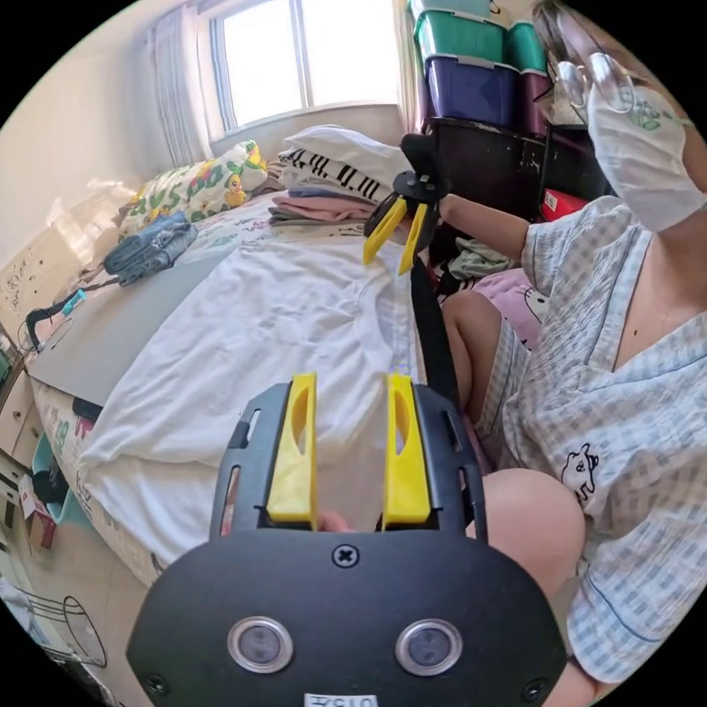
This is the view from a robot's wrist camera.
depth reading for point <171, 296> = 19.5 inches
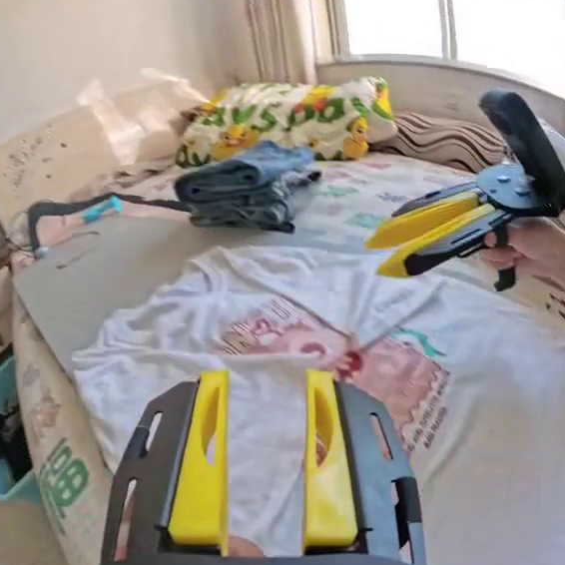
depth reading for point <197, 159> = 63.7 inches
